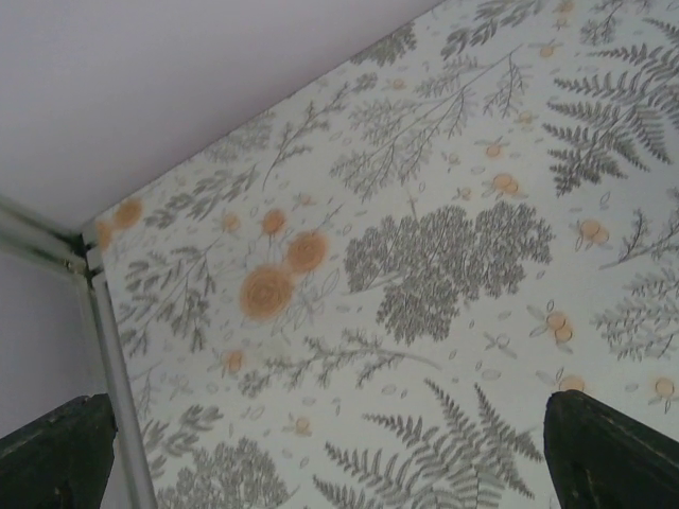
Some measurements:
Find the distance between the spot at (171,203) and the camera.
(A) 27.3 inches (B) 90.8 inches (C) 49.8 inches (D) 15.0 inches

(D) 15.0 inches

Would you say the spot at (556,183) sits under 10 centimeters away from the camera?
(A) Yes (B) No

(B) No

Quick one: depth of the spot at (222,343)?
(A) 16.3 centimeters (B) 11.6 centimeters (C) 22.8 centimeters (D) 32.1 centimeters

(D) 32.1 centimeters

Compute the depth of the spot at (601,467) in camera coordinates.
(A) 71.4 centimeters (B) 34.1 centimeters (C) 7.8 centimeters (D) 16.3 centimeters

(C) 7.8 centimeters

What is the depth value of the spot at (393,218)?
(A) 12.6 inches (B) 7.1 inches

(A) 12.6 inches

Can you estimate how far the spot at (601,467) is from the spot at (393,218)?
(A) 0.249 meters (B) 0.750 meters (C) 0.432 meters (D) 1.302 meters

(A) 0.249 meters

